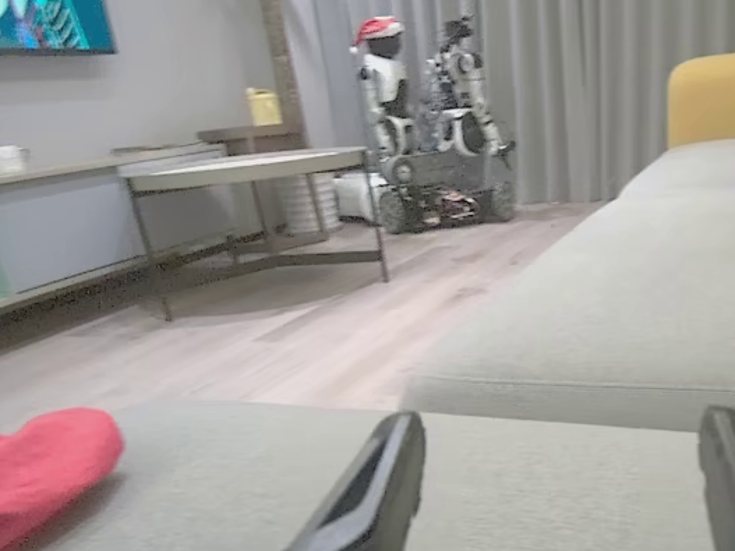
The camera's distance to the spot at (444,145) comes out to 3.62 metres.
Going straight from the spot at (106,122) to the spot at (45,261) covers 0.80 metres.
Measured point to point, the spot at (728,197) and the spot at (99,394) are 1.54 metres apart.
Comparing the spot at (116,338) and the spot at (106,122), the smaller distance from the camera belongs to the spot at (116,338).
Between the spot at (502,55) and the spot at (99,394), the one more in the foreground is the spot at (99,394).
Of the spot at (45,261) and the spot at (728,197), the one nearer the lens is the spot at (728,197).
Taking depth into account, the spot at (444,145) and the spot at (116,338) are 1.90 metres apart.
